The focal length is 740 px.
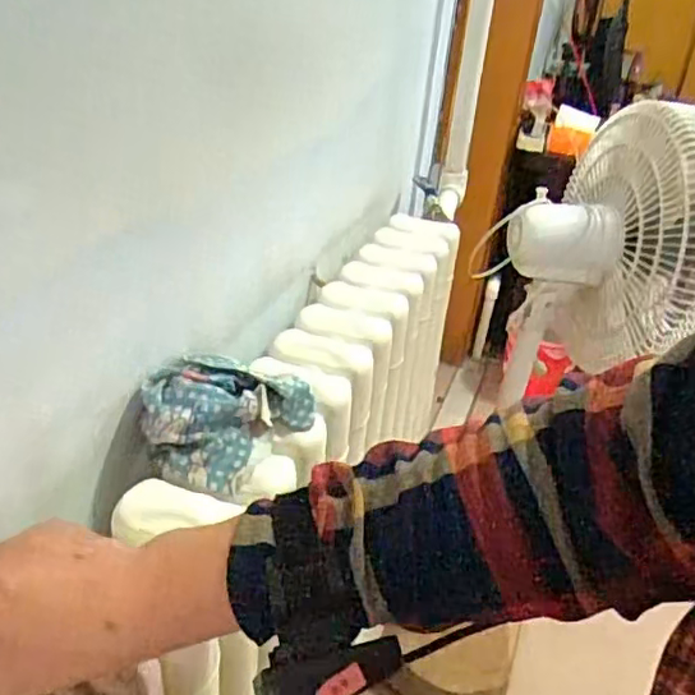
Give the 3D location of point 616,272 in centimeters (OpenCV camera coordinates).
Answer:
(39.4, -10.9, 108.0)

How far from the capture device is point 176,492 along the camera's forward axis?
49.9cm

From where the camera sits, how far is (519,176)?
2.288 m

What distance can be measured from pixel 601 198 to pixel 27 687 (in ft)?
3.268

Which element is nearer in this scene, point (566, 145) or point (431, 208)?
point (431, 208)

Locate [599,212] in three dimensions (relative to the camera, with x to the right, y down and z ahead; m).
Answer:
(0.360, -0.192, 1.052)

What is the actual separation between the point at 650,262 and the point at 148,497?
29.94 inches

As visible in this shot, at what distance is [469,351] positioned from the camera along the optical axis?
252.7cm

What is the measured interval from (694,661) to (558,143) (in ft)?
7.361

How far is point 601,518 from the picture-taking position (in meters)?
0.320

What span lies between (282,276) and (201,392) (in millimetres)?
278

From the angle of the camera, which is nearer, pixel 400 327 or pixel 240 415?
pixel 240 415

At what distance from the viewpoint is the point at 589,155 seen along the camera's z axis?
117.0 cm

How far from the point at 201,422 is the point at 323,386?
13.0 cm

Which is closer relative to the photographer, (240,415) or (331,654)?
(331,654)

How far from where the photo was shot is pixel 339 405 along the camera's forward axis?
60.7 cm

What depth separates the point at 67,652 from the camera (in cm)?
33.1

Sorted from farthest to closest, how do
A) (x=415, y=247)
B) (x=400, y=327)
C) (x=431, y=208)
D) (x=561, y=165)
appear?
1. (x=561, y=165)
2. (x=431, y=208)
3. (x=415, y=247)
4. (x=400, y=327)

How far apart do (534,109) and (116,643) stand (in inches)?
89.52

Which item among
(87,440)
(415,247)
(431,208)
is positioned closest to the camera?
(87,440)

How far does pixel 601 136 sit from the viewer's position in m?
1.140

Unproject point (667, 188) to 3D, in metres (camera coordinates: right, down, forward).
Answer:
(0.437, -0.217, 1.007)

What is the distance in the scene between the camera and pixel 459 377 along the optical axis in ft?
8.205
